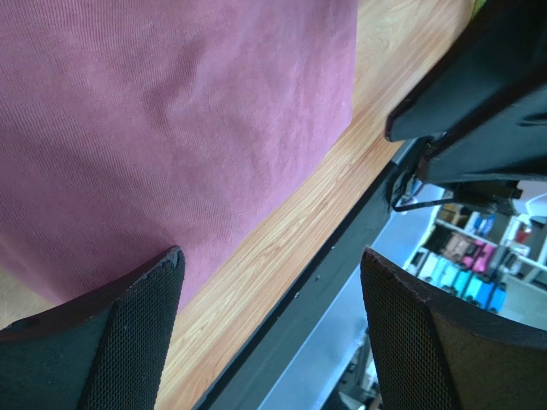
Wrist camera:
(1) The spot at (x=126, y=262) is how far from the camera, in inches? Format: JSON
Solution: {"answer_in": 5.6}
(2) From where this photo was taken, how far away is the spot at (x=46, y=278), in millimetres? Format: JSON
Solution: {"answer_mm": 125}
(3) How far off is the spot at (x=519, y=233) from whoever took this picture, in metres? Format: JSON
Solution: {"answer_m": 4.119}
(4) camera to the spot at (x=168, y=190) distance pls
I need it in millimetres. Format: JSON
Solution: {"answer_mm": 145}
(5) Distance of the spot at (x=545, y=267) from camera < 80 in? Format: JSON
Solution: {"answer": false}
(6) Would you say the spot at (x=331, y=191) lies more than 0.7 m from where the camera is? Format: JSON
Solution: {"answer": false}
